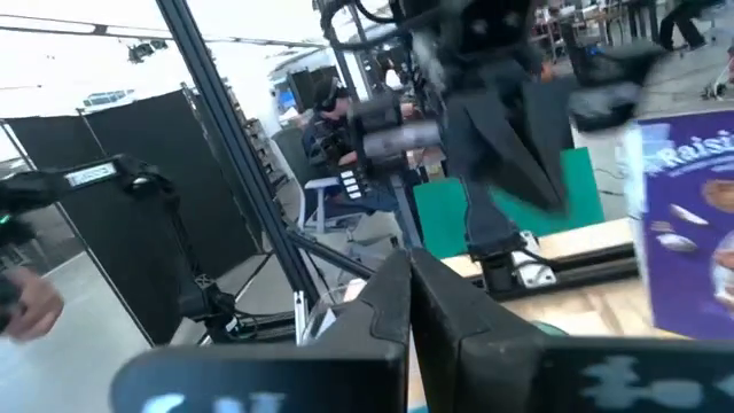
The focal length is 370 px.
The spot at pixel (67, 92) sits 3.2 m from the camera.
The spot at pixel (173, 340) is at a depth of 3.0 m.
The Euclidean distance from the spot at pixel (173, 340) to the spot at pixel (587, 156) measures 3.2 m.
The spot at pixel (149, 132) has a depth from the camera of 3.2 m.
